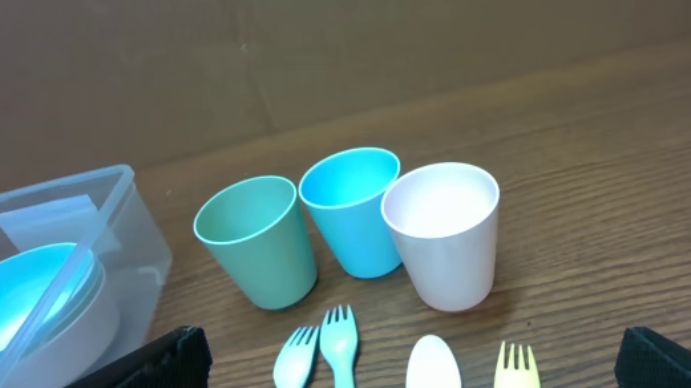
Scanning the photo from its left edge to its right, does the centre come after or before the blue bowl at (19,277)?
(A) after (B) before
(A)
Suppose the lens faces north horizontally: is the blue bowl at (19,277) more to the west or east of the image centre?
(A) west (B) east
(A)
